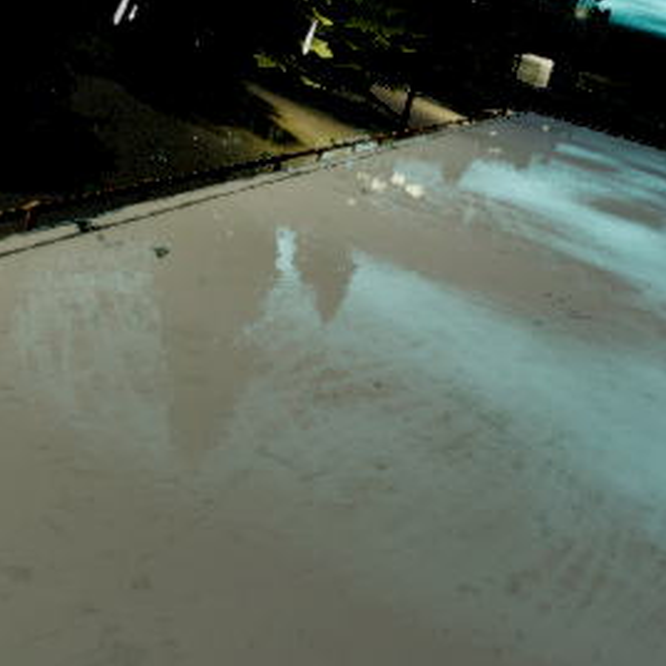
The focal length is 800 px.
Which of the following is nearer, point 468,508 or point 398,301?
point 468,508

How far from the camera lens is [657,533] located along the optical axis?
4.20 ft

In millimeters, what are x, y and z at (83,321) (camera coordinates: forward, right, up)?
(1448, -428, 36)

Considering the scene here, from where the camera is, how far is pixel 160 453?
1.16 meters

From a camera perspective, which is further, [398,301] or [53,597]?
[398,301]

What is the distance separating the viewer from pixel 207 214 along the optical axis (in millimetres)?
2193

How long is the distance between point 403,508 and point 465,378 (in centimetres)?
50

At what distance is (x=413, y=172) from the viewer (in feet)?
11.7

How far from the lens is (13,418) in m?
1.15

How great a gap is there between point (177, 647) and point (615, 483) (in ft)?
2.64

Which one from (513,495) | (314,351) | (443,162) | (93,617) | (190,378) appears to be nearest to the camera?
(93,617)

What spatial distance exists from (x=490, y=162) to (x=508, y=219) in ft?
4.92

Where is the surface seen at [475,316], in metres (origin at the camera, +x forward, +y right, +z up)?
(1.97, 0.36, 0.05)

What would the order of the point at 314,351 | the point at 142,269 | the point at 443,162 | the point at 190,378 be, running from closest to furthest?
1. the point at 190,378
2. the point at 314,351
3. the point at 142,269
4. the point at 443,162

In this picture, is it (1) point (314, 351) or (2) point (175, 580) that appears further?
(1) point (314, 351)

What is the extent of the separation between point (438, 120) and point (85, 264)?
4079cm

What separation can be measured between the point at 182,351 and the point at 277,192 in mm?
1273

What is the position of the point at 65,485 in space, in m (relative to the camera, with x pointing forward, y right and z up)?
(1.05, -0.32, -0.17)

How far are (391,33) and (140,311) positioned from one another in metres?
29.6

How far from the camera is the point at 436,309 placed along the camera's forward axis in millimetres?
1952

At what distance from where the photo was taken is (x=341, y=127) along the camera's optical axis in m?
28.8

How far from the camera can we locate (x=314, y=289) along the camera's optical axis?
6.14 feet

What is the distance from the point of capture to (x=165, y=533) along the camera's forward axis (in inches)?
40.2
